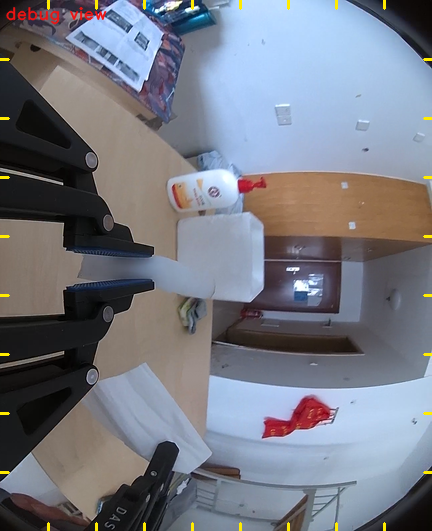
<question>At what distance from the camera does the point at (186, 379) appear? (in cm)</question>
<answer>about 48.2 cm</answer>
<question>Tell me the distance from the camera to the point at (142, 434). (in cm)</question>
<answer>about 12.4 cm</answer>
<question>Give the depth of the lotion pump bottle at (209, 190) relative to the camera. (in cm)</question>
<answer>about 35.8 cm</answer>
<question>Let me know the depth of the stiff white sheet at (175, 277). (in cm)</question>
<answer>about 13.8 cm</answer>
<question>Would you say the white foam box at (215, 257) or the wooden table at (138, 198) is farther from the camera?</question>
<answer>the white foam box</answer>
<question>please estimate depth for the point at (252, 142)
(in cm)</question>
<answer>about 119.1 cm</answer>
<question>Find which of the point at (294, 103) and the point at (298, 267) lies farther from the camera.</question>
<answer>the point at (298, 267)</answer>
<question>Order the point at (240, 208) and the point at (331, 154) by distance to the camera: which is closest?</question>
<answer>the point at (331, 154)</answer>
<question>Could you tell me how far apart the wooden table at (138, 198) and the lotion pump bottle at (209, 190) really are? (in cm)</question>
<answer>about 12.8 cm</answer>
